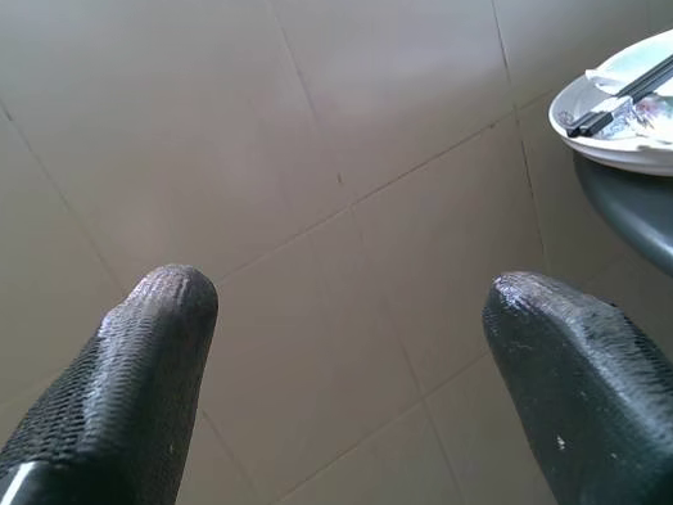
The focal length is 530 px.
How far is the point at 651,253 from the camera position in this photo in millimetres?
308

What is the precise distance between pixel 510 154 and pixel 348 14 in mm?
227

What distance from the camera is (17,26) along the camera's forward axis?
314mm

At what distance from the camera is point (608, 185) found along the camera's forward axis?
363mm

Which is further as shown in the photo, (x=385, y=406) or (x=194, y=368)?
(x=385, y=406)

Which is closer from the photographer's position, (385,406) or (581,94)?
(581,94)

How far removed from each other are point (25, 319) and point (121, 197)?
0.370ft

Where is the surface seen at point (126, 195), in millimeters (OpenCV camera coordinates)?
(-155, -42, 377)

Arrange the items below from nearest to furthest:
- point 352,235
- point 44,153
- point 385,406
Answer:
point 44,153, point 352,235, point 385,406

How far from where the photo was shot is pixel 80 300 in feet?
1.265

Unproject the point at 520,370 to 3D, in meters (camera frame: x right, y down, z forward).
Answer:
(0.032, 0.020, 0.092)

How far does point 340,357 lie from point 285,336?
0.227ft

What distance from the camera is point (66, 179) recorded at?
35.5 cm

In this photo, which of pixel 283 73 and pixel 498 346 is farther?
pixel 283 73

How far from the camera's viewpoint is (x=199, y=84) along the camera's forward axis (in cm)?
37.4

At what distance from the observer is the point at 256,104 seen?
0.399 metres

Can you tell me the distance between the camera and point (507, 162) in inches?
21.08

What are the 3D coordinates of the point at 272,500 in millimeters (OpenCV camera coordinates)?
(-66, 253, 539)

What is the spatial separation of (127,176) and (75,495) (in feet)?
1.151

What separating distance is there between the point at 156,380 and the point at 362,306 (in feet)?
1.467

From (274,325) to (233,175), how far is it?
14.4cm

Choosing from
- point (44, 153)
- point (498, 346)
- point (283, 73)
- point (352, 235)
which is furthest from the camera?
point (352, 235)

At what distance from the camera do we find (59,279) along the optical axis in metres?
0.374
